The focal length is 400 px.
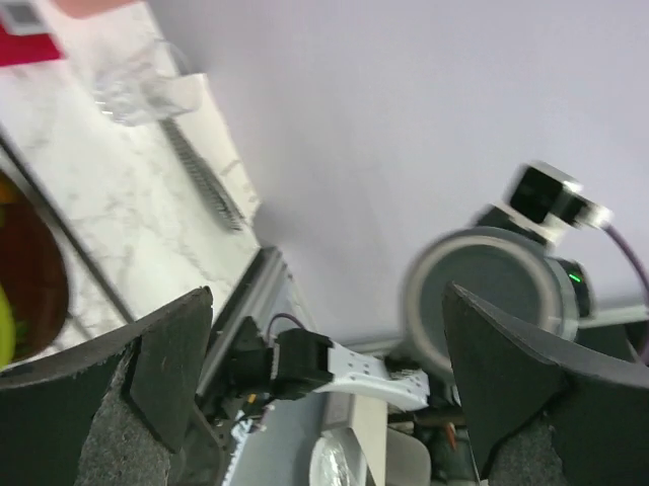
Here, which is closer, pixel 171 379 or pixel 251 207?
pixel 171 379

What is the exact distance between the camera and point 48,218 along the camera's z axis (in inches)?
14.47

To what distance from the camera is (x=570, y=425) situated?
68 millimetres

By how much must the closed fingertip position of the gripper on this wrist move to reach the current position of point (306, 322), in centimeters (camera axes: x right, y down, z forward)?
(-5.1, 15.7, 74.6)

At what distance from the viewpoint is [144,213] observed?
48.8cm

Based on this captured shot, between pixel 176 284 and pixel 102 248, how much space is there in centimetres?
11.6

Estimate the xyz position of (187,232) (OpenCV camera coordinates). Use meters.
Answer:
(-0.202, -0.017, 0.560)

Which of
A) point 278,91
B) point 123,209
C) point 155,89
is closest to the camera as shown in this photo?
point 123,209

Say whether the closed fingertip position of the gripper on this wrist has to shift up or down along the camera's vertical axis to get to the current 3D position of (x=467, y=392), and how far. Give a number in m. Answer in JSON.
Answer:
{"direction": "down", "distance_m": 0.026}

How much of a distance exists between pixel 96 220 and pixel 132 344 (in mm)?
389

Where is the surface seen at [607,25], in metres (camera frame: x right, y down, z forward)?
(0.395, -0.312, 0.560)

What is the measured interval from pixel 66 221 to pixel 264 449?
0.447 meters

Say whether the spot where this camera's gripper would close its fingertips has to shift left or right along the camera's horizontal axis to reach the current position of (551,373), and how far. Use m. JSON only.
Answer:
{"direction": "right", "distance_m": 0.043}

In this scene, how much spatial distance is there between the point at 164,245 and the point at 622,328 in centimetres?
98.8

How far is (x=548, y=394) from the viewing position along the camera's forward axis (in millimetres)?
75

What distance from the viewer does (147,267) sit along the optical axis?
473 millimetres

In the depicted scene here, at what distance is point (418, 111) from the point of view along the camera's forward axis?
66.1 cm

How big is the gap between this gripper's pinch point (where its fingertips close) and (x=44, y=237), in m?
0.158

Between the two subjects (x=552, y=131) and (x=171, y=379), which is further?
(x=552, y=131)

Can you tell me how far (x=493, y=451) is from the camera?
101 millimetres

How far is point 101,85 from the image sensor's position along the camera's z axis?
46.4 cm

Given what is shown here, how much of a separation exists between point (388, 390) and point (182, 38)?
2.159ft

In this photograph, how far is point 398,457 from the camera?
2067 mm

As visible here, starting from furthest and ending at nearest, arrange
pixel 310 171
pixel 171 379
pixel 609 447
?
pixel 310 171 > pixel 171 379 > pixel 609 447

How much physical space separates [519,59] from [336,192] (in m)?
0.369

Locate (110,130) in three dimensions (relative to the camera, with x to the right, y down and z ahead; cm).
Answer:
(-25.9, -13.5, 46.2)

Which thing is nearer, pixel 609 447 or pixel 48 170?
pixel 609 447
